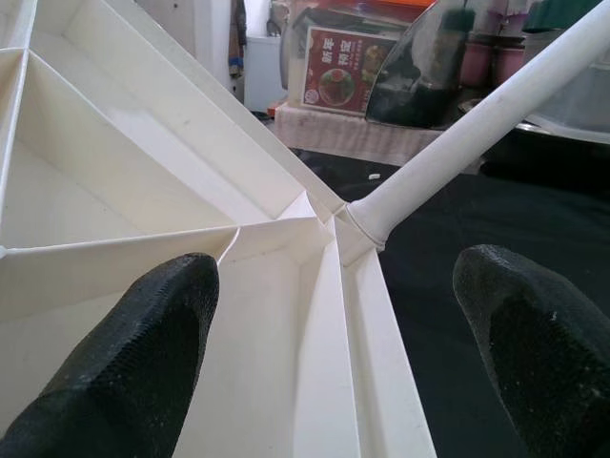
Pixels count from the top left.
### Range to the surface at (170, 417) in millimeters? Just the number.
71

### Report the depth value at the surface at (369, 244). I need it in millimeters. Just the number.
300

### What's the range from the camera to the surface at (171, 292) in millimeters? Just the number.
74

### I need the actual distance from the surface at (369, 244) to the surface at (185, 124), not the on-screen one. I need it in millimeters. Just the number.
160

